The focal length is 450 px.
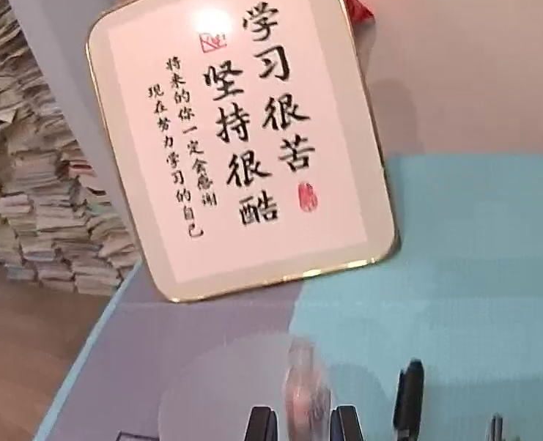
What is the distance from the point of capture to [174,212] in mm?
337

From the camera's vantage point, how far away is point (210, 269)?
13.43 inches

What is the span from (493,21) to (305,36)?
0.305 m

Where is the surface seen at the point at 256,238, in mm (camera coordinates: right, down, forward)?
(-11, 13, 331)

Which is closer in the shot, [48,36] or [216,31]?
[216,31]

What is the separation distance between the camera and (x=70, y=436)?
0.905ft

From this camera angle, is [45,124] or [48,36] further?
[45,124]

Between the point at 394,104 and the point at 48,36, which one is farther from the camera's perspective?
the point at 48,36

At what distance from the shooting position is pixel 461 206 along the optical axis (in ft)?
1.142

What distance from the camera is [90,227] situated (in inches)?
43.56

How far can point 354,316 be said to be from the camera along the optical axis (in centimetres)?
29.1

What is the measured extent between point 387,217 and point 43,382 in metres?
1.158

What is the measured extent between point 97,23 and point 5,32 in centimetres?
65.0

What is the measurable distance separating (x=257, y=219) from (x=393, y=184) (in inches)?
5.62

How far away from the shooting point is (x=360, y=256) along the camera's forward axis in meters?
0.321

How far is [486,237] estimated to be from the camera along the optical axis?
311mm

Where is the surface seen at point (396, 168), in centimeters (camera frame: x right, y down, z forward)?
(11.8, -5.2, 42.0)
